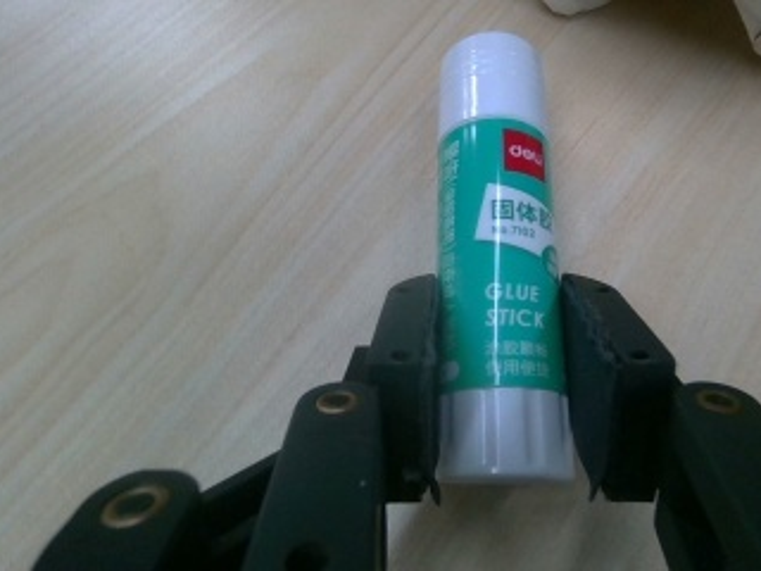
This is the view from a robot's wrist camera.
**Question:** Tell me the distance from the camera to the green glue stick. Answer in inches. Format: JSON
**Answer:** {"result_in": 3.2}

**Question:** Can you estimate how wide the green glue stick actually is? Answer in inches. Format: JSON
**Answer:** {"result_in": 0.8}

